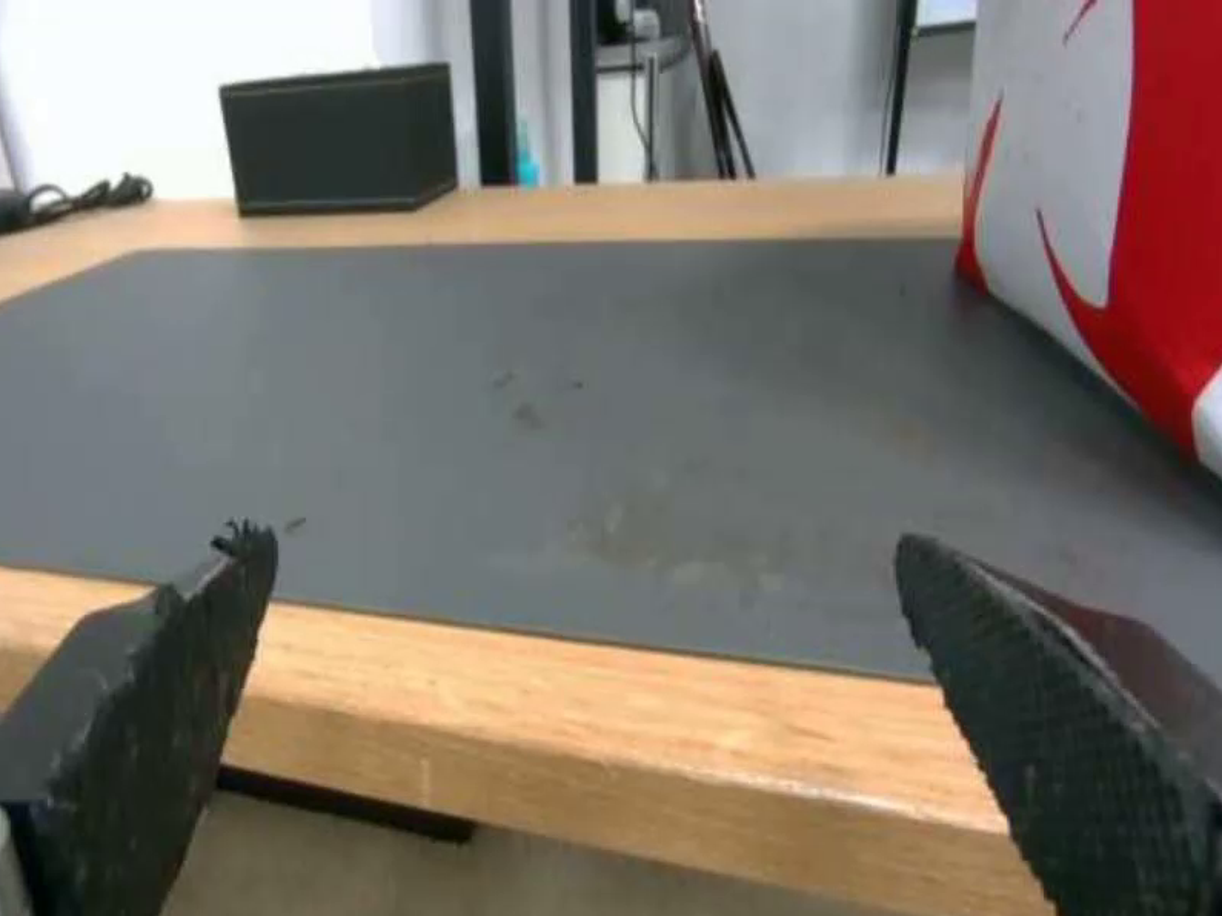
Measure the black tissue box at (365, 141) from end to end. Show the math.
Actual span ≈ 22.6 cm
Edges: (229, 155), (454, 133)
Apparent span = √((454 - 229)² + (155 - 133)²) = 226 px
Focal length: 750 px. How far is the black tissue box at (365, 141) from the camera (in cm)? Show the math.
Distance from the camera = focal length × actual span / apparent span = 750 × 22.6 / 226 = 75.0 cm
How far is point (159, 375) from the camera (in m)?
0.406
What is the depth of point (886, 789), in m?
0.167
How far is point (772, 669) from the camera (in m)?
0.196
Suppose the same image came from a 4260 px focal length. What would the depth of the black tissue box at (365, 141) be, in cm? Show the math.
Distance from the camera = focal length × actual span / apparent span = 4260 × 22.6 / 226 = 426.0 cm
